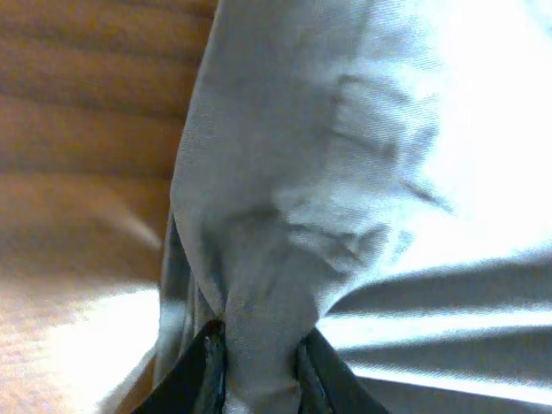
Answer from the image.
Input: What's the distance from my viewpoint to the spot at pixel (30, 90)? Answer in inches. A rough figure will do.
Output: Approx. 3in.
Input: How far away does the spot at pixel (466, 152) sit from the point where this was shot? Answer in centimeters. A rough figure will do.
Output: Approx. 11cm.
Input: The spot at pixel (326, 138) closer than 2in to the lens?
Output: No.
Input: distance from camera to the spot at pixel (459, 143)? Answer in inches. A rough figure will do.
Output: Approx. 4in.
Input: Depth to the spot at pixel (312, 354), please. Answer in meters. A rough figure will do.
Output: Approx. 0.07m.
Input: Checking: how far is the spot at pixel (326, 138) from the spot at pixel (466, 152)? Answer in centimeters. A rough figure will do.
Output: Approx. 4cm.
